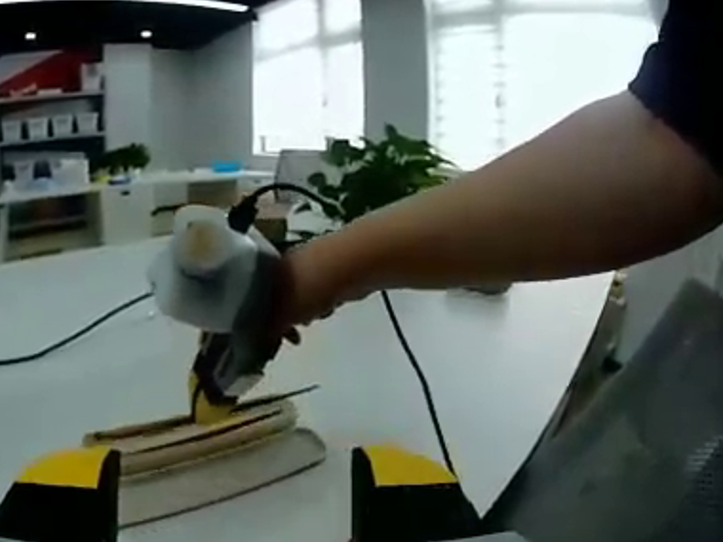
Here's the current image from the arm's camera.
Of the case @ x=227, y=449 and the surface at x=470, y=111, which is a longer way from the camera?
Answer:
surface at x=470, y=111
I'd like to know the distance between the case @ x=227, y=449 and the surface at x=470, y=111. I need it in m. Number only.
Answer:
2.63
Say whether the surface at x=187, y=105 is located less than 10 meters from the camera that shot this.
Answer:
yes
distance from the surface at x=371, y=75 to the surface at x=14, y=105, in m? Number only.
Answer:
4.65
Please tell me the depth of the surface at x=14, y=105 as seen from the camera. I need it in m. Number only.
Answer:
3.47
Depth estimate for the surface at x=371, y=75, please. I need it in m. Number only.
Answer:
2.97
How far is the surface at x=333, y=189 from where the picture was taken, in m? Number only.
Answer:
1.13
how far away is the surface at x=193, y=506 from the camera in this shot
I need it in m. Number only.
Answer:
0.30
